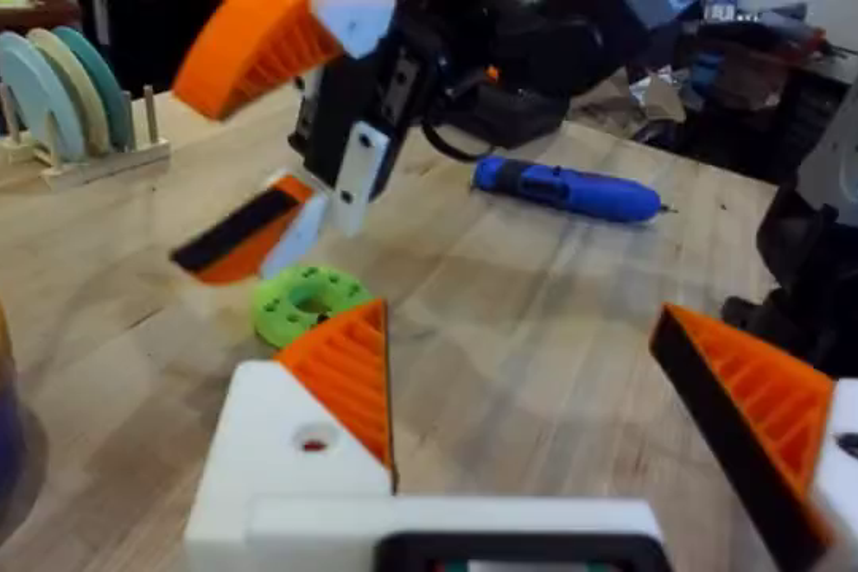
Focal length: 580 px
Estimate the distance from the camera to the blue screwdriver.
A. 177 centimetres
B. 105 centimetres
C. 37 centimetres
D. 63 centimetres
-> D. 63 centimetres
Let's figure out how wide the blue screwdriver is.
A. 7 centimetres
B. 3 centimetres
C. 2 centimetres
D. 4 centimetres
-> D. 4 centimetres
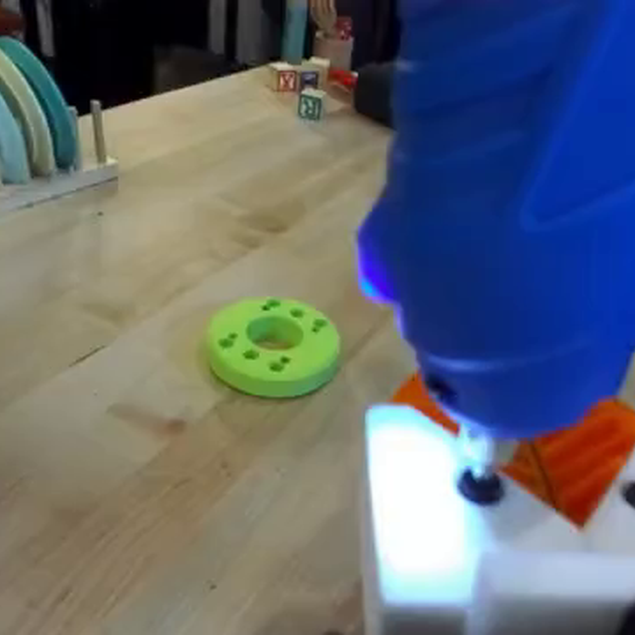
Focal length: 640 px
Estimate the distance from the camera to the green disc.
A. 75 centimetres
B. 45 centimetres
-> B. 45 centimetres
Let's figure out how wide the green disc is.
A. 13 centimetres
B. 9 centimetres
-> B. 9 centimetres
